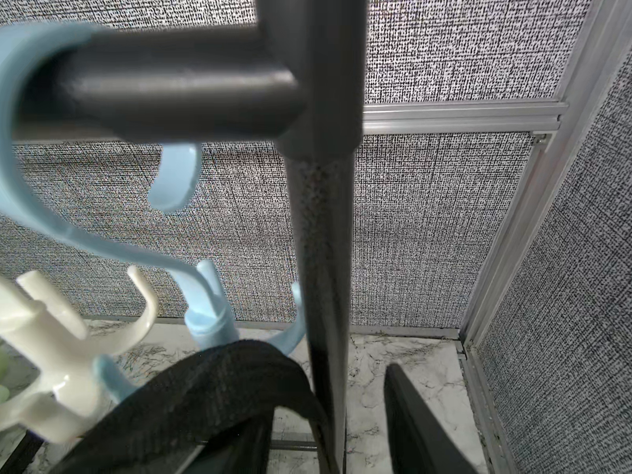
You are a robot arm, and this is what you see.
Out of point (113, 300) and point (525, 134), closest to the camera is point (525, 134).
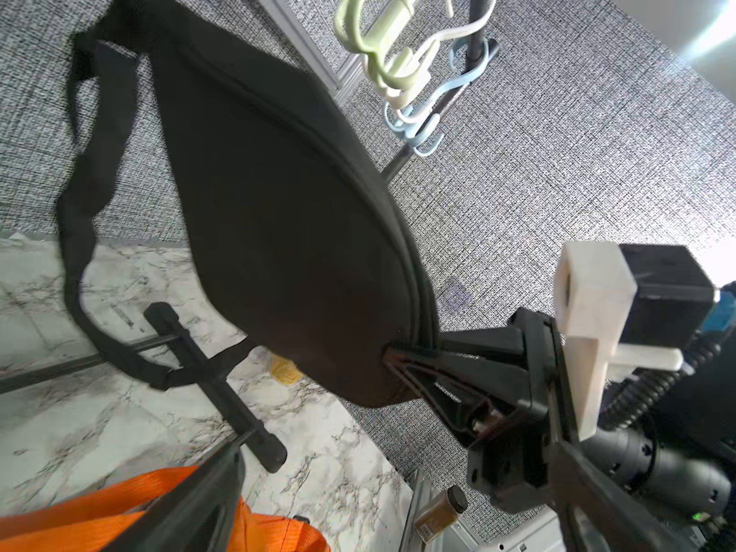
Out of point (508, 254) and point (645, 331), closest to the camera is point (645, 331).
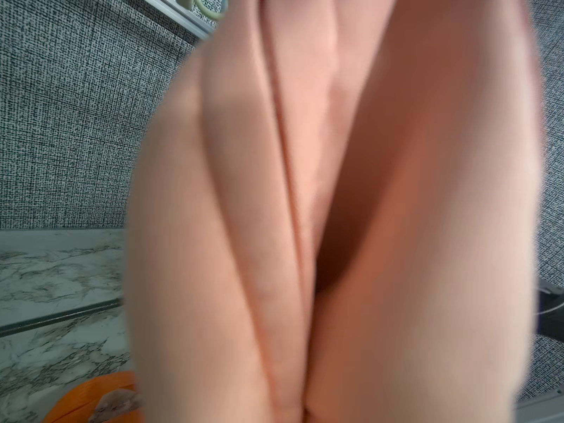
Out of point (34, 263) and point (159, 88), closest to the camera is point (34, 263).
